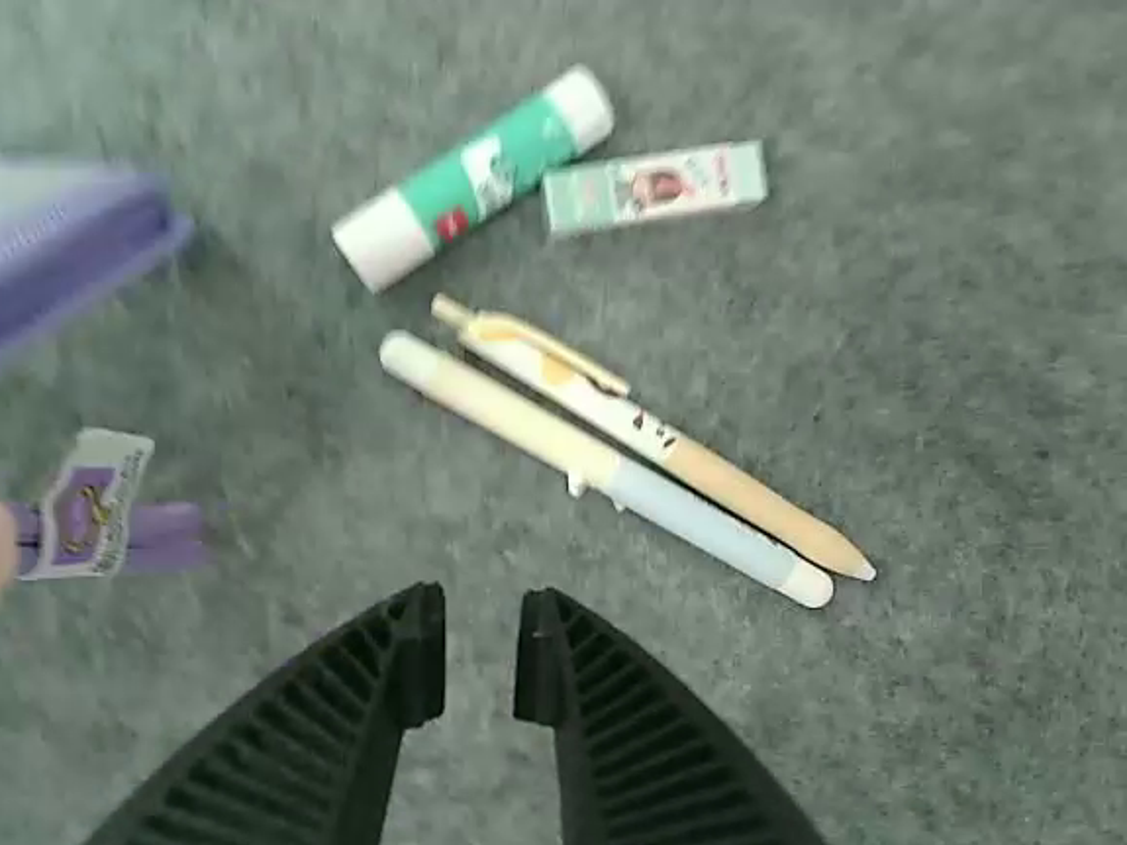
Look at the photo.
Input: In the real world, how wide is the green-and-white glue stick?
Output: From the image, the width of the green-and-white glue stick is estimated at 0.021 m.
Input: If you measured the green-and-white glue stick with a tape, what would you get along its longest side?
Output: Judging from the image, the green-and-white glue stick is about 0.086 m long.
Input: Guess how far the small green box is from the lens.
Output: Looking through the camera, the small green box is about 0.247 m away.
Input: The green-and-white glue stick — depth?
Output: The camera is separated from the green-and-white glue stick by 0.242 m.
